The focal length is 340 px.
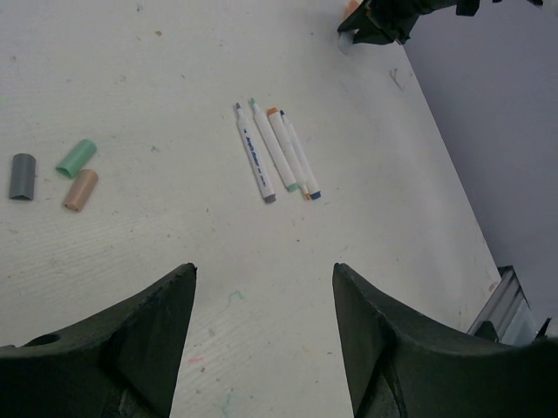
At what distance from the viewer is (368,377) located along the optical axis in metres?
0.09

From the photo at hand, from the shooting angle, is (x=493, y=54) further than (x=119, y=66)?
Yes

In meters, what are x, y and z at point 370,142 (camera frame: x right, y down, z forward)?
(0.130, -0.105, 0.511)

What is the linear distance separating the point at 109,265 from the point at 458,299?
0.52 metres

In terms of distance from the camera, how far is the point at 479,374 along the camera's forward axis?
0.05 metres

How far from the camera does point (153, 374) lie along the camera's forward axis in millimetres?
96

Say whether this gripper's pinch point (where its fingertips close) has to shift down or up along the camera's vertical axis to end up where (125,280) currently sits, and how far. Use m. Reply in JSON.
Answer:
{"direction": "down", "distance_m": 0.027}

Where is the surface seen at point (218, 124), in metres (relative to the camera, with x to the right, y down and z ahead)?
(-0.067, -0.089, 0.344)

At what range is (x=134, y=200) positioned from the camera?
27.1cm

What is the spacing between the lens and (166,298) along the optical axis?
0.355ft

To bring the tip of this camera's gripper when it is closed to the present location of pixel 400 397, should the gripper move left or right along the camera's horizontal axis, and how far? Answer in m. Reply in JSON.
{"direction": "right", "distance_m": 0.032}

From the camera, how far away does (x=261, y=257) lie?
1.090ft

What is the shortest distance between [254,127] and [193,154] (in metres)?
0.09

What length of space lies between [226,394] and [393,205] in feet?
1.14

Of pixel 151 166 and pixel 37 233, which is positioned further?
pixel 151 166

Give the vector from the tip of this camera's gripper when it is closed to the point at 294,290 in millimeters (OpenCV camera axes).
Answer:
(18, 56, 198)

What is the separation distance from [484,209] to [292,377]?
57.9 cm

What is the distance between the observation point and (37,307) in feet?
0.71

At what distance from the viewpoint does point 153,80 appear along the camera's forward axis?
0.31 m

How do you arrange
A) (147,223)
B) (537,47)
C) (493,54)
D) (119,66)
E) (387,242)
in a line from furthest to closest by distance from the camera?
(493,54)
(537,47)
(387,242)
(119,66)
(147,223)

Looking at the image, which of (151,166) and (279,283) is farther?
(279,283)

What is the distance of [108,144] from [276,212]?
16.9cm

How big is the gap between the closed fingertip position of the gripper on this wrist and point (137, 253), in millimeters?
155

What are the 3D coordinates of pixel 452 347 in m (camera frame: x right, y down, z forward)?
(0.031, 0.025, 0.063)

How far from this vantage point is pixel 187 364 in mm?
262

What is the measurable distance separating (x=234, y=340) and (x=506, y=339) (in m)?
0.55

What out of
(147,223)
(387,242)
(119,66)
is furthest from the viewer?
(387,242)
